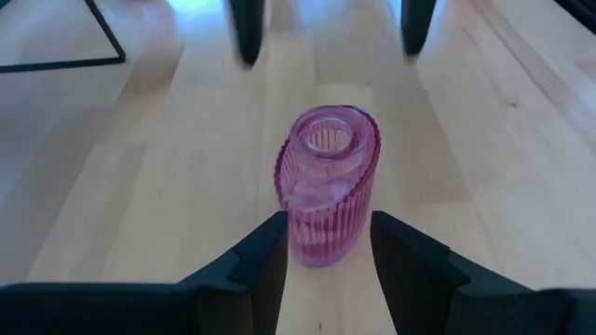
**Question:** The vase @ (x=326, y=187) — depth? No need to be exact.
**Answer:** 13 centimetres

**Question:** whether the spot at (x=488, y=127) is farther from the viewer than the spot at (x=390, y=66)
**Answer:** Nope

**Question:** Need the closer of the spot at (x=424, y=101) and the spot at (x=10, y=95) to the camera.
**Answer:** The spot at (x=424, y=101)

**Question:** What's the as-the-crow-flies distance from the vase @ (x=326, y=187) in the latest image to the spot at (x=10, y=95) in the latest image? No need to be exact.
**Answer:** 35 centimetres

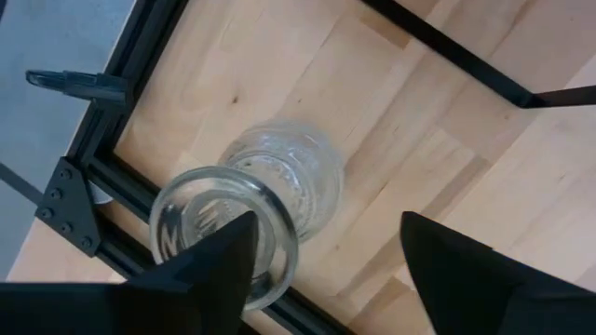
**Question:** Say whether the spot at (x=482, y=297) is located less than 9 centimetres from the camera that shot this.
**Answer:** Yep

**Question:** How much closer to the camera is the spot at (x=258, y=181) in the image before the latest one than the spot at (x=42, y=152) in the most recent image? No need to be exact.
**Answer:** 5 centimetres

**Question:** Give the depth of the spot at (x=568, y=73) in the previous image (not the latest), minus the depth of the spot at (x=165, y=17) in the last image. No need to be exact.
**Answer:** 5 centimetres

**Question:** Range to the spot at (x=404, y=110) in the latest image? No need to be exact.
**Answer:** 20 centimetres

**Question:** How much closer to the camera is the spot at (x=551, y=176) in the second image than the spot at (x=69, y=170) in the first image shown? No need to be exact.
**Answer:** 4 centimetres

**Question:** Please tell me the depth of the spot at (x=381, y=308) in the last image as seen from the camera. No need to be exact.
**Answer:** 23 centimetres

